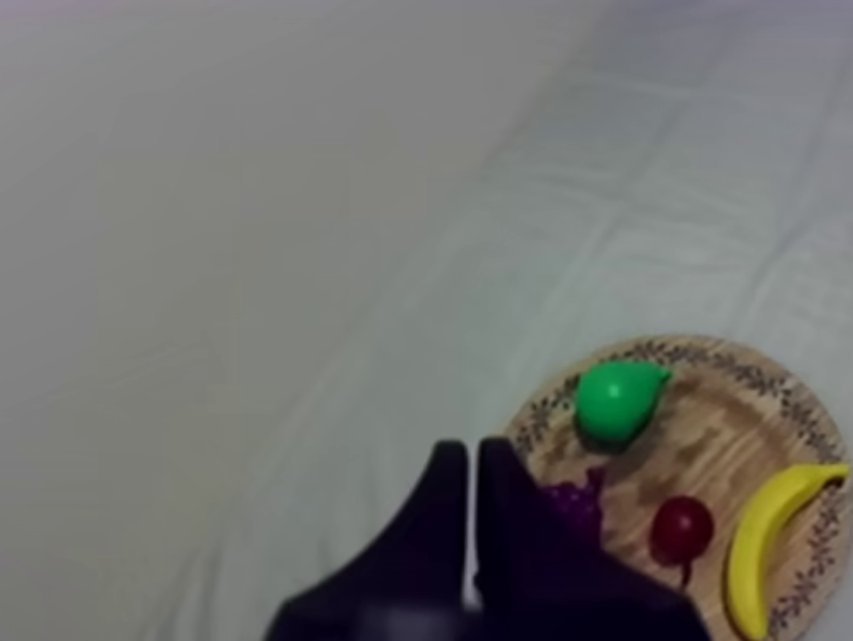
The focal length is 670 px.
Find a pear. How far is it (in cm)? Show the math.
Pixel: (619, 398)
Edges: (593, 441), (634, 360)
Apparent size = √((634 − 593)² + (441 − 360)²) = 91 px
True size ≈ 7.8 cm
Distance = focal length × true size ÷ apparent size = 670 × 7.8 ÷ 91 = 57.4 cm
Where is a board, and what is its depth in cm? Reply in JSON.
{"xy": [768, 429], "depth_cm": 52.7}
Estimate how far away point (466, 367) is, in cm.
68.5
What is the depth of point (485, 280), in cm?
74.2
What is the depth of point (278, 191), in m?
0.635
